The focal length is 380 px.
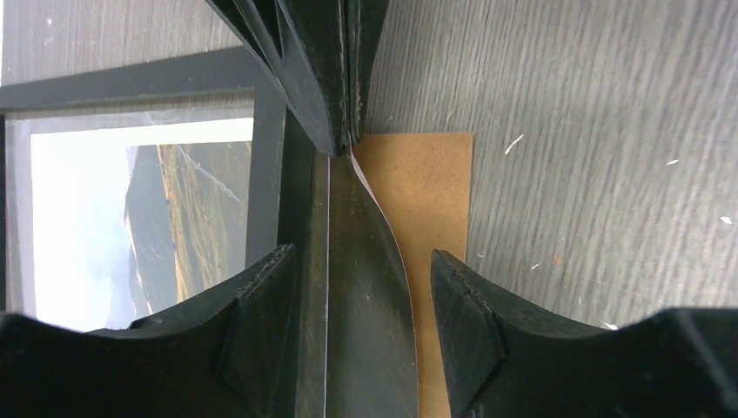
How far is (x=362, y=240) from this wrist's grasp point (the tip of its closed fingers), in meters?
0.028

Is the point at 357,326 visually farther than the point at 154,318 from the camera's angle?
Yes

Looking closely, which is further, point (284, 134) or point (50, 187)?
point (50, 187)

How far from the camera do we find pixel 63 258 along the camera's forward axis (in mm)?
327

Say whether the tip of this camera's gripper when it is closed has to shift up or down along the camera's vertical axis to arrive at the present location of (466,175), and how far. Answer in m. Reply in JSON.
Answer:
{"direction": "up", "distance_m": 0.033}

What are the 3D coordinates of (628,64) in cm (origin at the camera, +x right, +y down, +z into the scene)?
(9.1, -5.1, 13.0)

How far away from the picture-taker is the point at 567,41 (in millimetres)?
138

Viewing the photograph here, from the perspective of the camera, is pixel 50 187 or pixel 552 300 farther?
pixel 50 187

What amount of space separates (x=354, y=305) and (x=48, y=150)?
0.336 meters

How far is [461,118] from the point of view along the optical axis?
158mm

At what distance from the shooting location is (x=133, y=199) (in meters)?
0.271

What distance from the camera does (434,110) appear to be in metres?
0.164

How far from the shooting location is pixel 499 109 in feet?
0.495

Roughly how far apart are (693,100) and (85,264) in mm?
397

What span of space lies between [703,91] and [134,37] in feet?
1.078

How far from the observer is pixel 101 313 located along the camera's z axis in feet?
0.982

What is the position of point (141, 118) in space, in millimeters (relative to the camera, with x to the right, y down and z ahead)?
(-160, -65, 263)

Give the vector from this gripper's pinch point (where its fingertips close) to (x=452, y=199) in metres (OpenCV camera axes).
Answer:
(0.038, -0.023, 0.009)

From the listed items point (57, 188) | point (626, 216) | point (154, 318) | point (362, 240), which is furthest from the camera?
point (57, 188)

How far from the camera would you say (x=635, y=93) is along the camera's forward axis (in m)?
0.129

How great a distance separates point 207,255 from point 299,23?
17.5 centimetres

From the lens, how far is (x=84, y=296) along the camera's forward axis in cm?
31.2

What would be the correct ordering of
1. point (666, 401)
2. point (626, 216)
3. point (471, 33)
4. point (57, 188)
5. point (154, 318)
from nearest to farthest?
point (666, 401), point (154, 318), point (626, 216), point (471, 33), point (57, 188)

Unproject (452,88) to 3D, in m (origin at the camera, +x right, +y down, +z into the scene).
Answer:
(0.036, -0.052, 0.160)

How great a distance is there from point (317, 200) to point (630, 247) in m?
0.127

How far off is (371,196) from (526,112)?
7.4 centimetres

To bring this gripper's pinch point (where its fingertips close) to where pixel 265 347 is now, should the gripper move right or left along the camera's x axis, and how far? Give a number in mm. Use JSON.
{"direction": "left", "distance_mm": 27}
